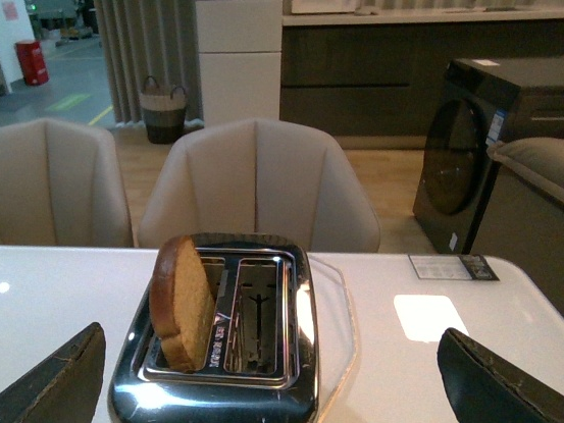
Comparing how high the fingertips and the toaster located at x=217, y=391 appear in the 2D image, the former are higher.
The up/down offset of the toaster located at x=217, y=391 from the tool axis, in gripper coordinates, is 15.6 centimetres down.
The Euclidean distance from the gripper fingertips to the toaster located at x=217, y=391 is 19.6 centimetres.
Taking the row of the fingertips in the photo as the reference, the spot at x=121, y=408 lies below it.
